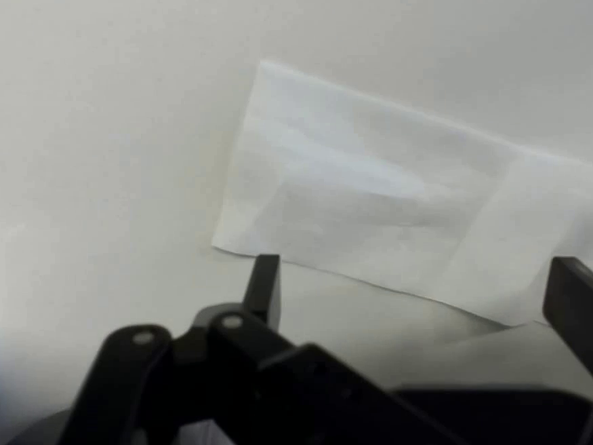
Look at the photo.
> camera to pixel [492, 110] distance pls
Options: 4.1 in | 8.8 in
8.8 in
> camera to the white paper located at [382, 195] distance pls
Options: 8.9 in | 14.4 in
8.9 in
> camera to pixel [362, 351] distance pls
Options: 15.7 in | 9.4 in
9.4 in
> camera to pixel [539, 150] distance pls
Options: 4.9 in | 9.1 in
9.1 in
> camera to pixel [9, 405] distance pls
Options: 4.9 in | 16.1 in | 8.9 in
8.9 in
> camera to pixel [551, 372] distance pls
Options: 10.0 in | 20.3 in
10.0 in
